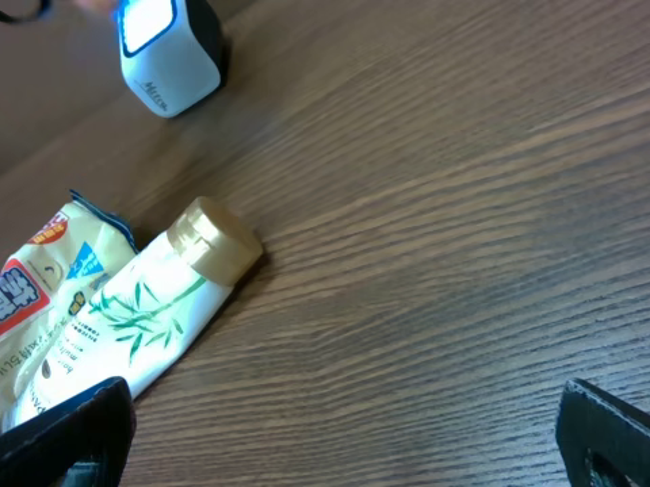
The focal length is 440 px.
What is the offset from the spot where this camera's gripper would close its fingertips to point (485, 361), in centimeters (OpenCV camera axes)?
(5.6, 1.0, 6.7)

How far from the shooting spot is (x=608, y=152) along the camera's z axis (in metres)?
0.177

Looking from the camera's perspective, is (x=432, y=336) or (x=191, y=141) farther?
(x=191, y=141)

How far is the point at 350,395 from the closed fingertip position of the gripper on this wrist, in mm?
96

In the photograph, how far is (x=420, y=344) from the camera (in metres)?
0.180

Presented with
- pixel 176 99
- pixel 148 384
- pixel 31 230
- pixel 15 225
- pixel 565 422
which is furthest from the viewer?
pixel 15 225

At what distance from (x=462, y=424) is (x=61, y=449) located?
0.127 meters

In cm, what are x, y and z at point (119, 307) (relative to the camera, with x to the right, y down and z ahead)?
(-10.9, 3.4, 23.8)

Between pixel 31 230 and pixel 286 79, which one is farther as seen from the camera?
pixel 31 230

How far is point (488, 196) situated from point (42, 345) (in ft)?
1.010

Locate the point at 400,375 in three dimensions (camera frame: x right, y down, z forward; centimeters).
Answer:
(3.1, 5.4, 17.8)

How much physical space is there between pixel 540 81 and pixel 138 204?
1.096ft

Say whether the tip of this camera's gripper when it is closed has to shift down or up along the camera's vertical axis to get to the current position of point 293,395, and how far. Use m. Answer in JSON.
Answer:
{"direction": "down", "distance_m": 0.035}

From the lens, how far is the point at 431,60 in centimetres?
27.5

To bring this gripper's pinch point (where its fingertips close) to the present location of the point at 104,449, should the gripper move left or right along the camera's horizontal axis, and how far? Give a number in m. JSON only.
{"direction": "left", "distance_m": 0.046}

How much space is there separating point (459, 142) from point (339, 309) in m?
0.106

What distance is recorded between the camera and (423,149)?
0.237 metres

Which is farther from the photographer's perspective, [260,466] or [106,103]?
[106,103]

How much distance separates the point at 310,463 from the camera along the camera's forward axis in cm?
18.0

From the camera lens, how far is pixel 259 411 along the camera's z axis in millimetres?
207

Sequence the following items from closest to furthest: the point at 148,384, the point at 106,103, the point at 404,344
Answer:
the point at 404,344
the point at 148,384
the point at 106,103

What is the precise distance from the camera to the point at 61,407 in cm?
7.9

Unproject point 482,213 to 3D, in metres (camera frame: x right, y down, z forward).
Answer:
(0.071, -0.014, 0.196)

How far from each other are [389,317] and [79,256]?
26.0 centimetres

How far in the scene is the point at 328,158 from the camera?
0.280m

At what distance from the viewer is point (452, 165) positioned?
220 mm

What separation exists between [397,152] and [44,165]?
594 millimetres
